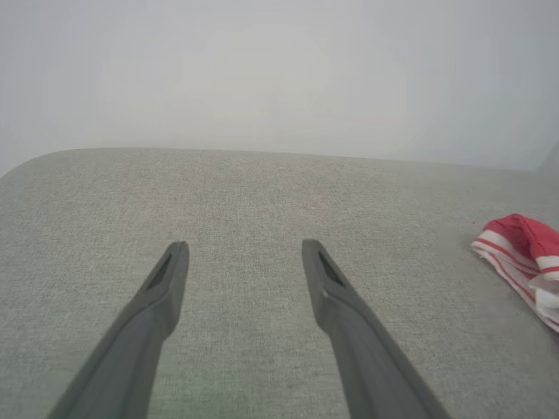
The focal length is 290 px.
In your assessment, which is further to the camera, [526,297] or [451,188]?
[451,188]

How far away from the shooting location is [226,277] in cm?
19.3

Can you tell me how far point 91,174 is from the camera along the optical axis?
27.9cm

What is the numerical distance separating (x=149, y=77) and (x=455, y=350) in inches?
19.89

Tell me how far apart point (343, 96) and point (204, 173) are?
31.8 cm

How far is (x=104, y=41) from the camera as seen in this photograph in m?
0.403

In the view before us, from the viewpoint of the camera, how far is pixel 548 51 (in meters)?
0.512

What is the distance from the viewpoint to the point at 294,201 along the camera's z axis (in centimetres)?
27.2

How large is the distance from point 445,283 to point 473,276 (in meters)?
0.028

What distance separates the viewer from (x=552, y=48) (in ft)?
1.673

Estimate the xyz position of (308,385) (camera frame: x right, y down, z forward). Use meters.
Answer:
(0.016, 0.094, 0.149)

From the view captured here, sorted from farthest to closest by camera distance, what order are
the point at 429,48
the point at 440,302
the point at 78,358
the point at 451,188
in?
the point at 429,48 → the point at 451,188 → the point at 440,302 → the point at 78,358

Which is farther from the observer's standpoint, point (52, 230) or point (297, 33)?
point (297, 33)

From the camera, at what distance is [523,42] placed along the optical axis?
1.627 feet

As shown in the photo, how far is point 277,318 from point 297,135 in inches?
16.22

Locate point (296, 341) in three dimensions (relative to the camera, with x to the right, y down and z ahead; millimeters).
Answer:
(10, 77, 166)

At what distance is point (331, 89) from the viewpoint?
49.5 centimetres

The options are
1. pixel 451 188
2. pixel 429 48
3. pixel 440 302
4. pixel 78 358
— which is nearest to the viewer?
pixel 78 358

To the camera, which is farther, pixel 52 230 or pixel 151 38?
pixel 151 38

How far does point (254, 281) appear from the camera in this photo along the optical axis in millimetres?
194

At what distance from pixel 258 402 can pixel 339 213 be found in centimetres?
16.9

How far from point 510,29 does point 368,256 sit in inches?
20.14

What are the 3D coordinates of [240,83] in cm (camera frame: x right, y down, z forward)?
(-6.4, -20.6, 46.7)
